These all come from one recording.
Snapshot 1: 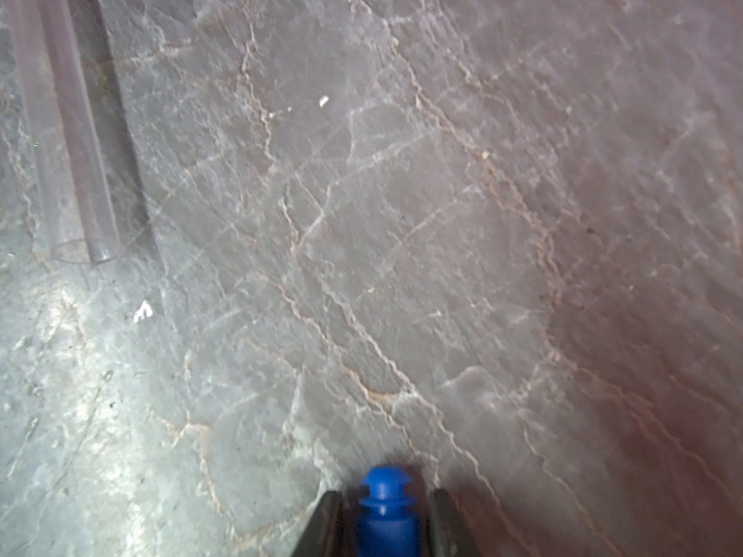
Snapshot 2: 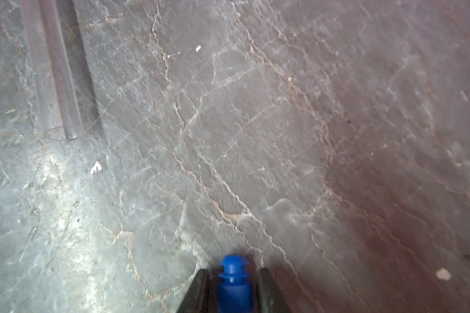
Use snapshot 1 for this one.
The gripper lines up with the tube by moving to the left.
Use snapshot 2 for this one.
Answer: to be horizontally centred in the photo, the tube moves right.
